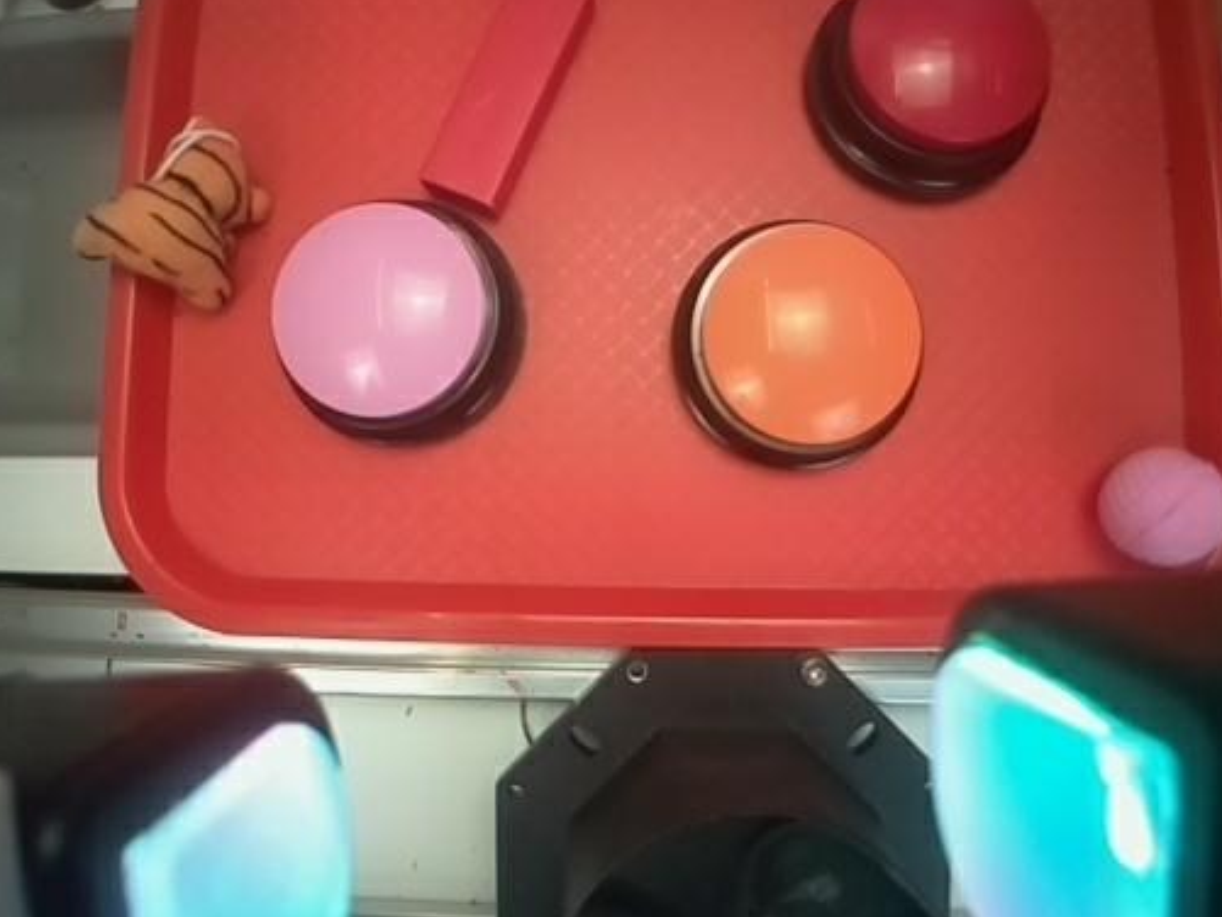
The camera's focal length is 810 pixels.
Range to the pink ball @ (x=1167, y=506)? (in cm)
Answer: 26.2 cm
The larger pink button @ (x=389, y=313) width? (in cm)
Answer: 7.0 cm
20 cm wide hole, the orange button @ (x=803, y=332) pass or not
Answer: yes
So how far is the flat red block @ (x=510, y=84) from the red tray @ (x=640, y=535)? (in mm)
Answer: 164 mm
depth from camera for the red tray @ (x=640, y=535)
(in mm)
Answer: 283 mm
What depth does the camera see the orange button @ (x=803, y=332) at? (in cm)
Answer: 25.4 cm
